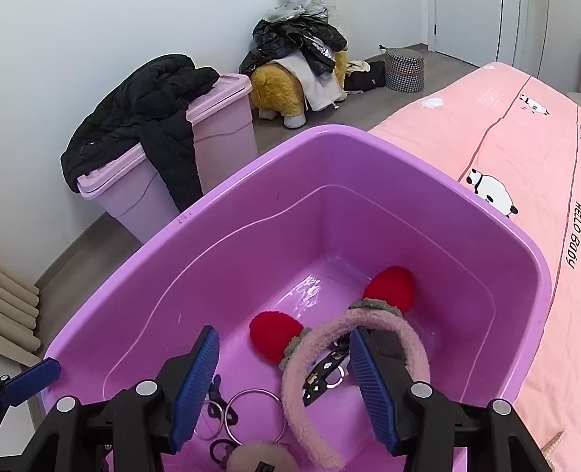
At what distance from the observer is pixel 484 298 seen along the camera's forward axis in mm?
217

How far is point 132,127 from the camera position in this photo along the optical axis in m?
0.76

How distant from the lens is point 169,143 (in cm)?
77.8

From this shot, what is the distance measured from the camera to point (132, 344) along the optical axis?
0.21 m

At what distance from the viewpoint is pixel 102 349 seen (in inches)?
7.36

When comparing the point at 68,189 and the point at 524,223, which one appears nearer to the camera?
the point at 524,223

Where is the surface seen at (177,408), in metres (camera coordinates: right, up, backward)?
(-0.032, -0.048, -0.066)

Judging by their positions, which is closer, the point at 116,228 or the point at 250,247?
the point at 250,247

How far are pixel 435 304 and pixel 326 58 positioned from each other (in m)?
1.32

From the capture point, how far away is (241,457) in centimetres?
21.9

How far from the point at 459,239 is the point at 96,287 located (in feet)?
4.39

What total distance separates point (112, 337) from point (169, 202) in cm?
83.4

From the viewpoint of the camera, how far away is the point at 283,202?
0.903 ft

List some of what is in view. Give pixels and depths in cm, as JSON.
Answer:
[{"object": "beige pom-pom charm", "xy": [262, 469], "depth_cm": 20.8}, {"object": "purple tub", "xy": [330, 134], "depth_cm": 25.4}, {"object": "pink fluffy headband", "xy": [293, 389], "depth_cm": 26.0}]

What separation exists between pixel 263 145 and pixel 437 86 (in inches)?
53.31

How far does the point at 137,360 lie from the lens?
0.23 metres

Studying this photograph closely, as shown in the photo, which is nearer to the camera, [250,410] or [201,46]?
[250,410]

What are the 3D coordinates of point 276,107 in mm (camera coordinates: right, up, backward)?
(-69, 671, -1379)
